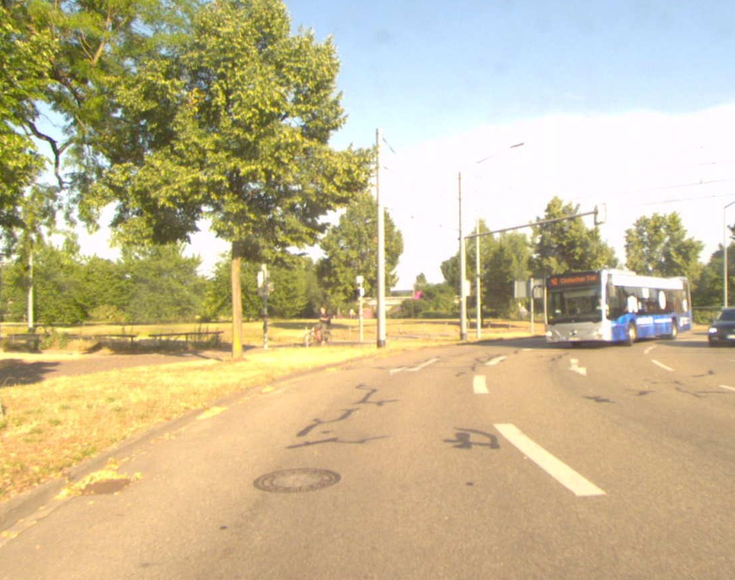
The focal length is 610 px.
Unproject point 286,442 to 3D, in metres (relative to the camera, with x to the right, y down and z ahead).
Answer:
(-1.02, 1.95, 7.77)

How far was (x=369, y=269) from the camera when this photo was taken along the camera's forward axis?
1534 inches

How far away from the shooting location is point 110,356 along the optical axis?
2292 centimetres

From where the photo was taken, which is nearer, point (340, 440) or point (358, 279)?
point (340, 440)

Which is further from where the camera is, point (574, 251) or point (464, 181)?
point (574, 251)

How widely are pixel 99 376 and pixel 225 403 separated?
623 cm

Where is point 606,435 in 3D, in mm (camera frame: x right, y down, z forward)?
(3059, 1861, 7571)

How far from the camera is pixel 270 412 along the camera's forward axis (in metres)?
10.2

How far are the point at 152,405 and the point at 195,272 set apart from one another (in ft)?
180

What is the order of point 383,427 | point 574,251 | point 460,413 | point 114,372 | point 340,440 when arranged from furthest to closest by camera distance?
point 574,251 → point 114,372 → point 460,413 → point 383,427 → point 340,440

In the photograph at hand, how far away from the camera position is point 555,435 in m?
7.73

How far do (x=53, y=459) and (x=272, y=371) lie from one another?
900cm

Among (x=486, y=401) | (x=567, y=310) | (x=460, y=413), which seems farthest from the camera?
(x=567, y=310)

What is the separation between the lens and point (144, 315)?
6126 centimetres

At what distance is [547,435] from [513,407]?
7.66 feet

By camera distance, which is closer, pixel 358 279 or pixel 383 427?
pixel 383 427

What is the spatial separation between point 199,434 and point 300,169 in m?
10.7

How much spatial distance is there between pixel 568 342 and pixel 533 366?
6.29m

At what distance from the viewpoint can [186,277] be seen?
6262cm

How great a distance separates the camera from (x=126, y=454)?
7.01 m

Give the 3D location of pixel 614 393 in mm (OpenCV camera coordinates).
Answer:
(4768, 1981, 11427)

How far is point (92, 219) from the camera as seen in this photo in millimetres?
18951

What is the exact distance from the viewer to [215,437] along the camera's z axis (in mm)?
8250
